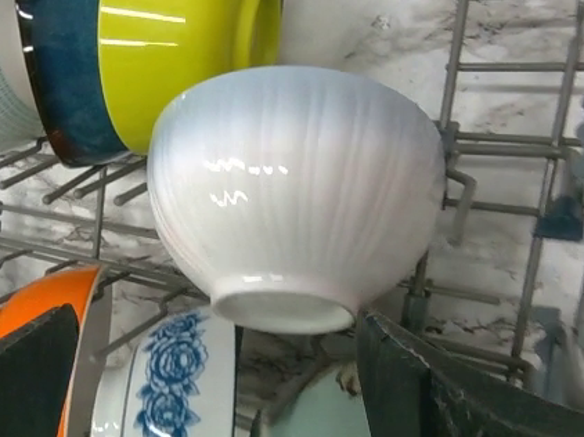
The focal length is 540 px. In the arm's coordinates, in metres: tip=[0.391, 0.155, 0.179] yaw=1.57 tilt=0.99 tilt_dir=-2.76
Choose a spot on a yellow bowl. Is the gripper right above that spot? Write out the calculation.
Yellow bowl: pixel (191, 13)
Going straight down, the gripper lands at: (289, 309)
Offset right in the image ≈ -0.033 m
Offset up in the image ≈ 0.110 m
Image right, in the arm's axes = (cos(yaw), sin(yaw)) = (cos(1.57), sin(1.57)) = (0.001, 1.000)
Image up, in the arm's axes = (-sin(yaw), cos(yaw)) = (-1.000, 0.001)
Move = offset right × image right + offset up × image up = -0.033 × (0.001, 1.000) + 0.110 × (-1.000, 0.001) = (-0.110, -0.033) m
New position = tip + move = (0.391, 0.155) + (-0.110, -0.033) = (0.281, 0.122) m
Length of the move = √((-0.110)² + (-0.033)²) = 0.115 m
Lined up (within 0.02 m)? 0.115 ≥ 0.02, so no
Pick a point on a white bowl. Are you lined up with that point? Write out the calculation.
White bowl: pixel (295, 179)
Going straight down, the gripper lands at: (289, 309)
Offset right in the image ≈ 0.014 m
Offset up in the image ≈ 0.041 m
Image right, in the arm's axes = (cos(yaw), sin(yaw)) = (cos(1.57), sin(1.57)) = (0.001, 1.000)
Image up, in the arm's axes = (-sin(yaw), cos(yaw)) = (-1.000, 0.001)
Move = offset right × image right + offset up × image up = 0.014 × (0.001, 1.000) + 0.041 × (-1.000, 0.001) = (-0.041, 0.014) m
New position = tip + move = (0.391, 0.155) + (-0.041, 0.014) = (0.350, 0.169) m
Length of the move = √((-0.041)² + 0.014²) = 0.043 m
Lined up (within 0.02 m)? 0.043 ≥ 0.02, so no
